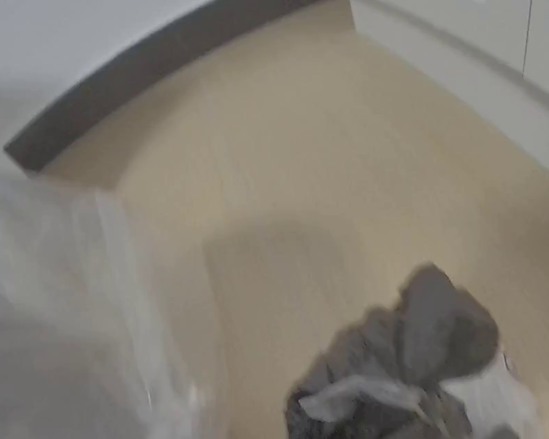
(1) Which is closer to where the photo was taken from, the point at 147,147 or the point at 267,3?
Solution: point at 147,147
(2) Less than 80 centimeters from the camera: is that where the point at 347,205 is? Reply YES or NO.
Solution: YES
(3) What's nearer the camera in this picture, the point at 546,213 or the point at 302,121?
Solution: point at 546,213
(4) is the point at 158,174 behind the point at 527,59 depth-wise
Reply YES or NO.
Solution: YES
